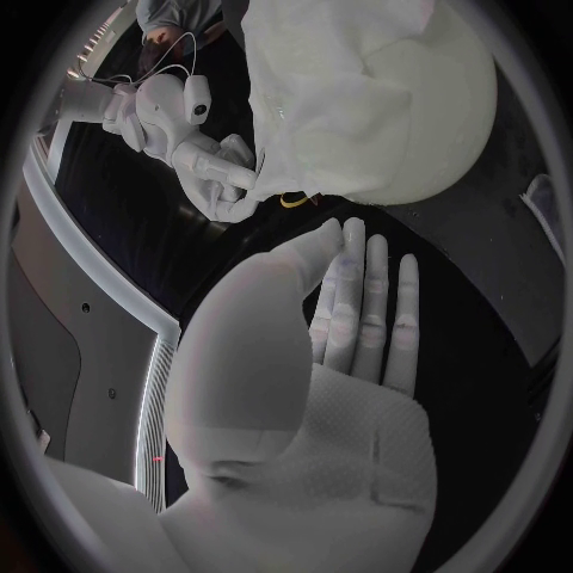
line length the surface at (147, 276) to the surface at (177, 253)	367 mm.
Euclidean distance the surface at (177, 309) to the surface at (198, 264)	498 mm.
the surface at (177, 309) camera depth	1346 mm.
